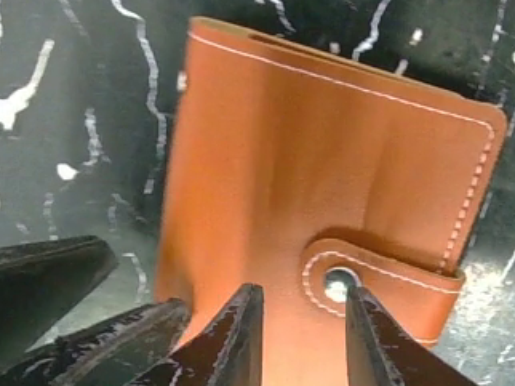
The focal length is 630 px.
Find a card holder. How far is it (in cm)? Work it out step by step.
Pixel: (323, 170)
Edge pixels: (166, 195), (461, 285)
Apparent size = sqrt((461 - 166)**2 + (285 - 195)**2) = 308 px
True size ~ 8.2 cm
Distance from the camera = focal length * true size / apparent size = 630 * 8.2 / 308 = 16.8 cm
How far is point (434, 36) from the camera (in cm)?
14.9
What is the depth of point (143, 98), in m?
0.176
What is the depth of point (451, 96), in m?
0.143
